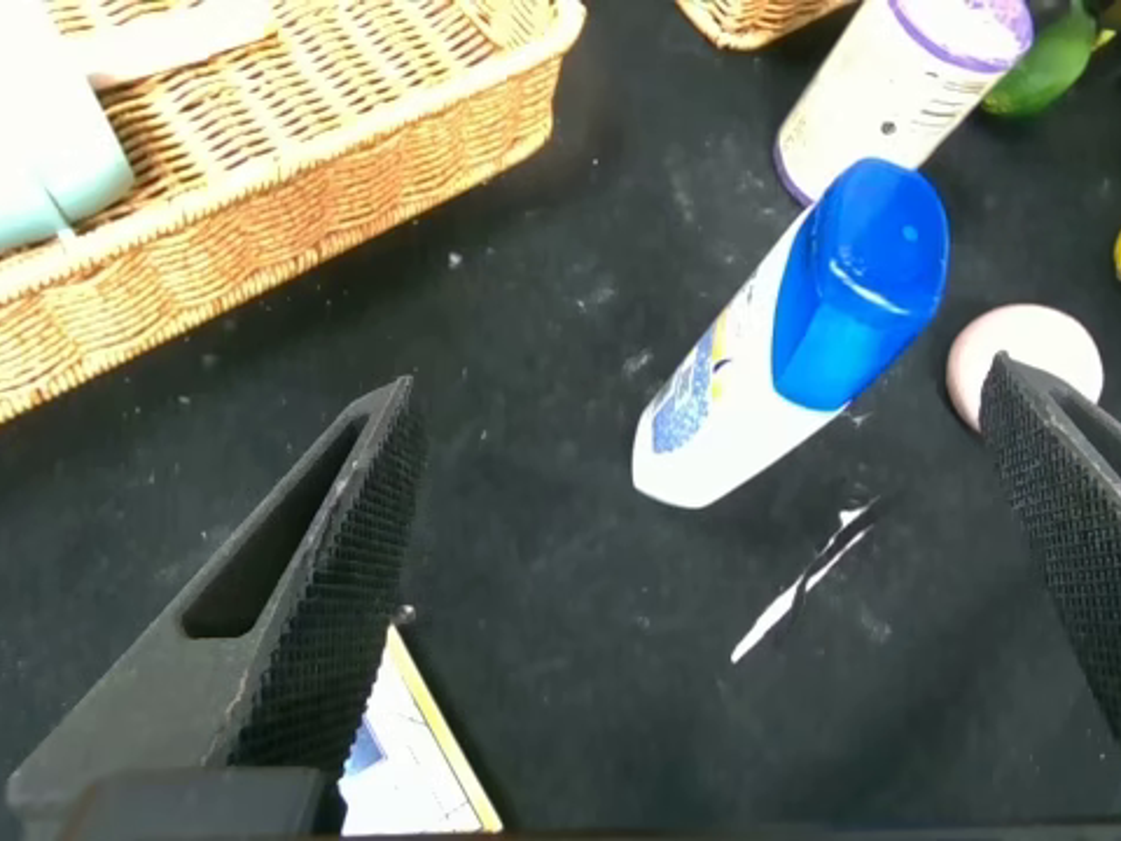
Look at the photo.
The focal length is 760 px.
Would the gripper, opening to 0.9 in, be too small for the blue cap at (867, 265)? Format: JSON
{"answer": true}
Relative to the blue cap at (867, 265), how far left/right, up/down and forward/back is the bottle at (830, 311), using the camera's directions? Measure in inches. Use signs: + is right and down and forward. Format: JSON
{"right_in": -0.3, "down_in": 0.4, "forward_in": 0.1}
